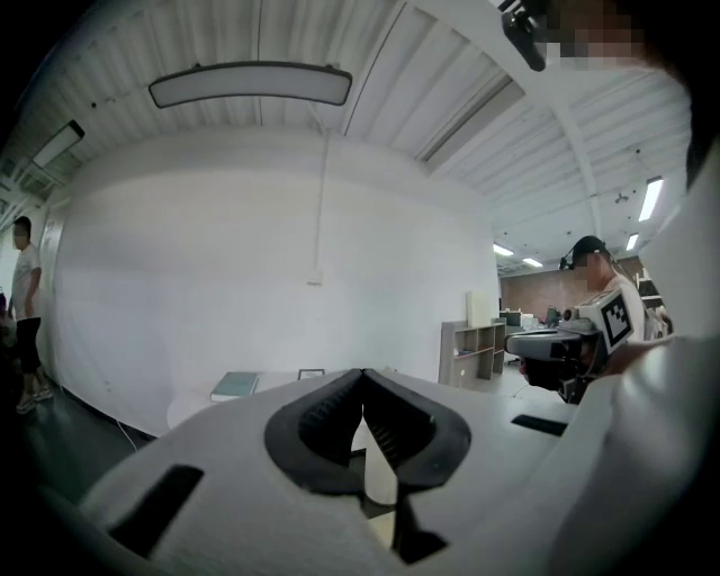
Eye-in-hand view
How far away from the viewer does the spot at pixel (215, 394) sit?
19.9 in
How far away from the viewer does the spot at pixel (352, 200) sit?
46.1 in
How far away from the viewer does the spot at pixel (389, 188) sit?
51.3 in
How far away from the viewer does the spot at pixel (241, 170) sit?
35.6 in
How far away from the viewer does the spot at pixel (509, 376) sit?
53.9 in
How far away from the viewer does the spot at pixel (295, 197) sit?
40.4 in
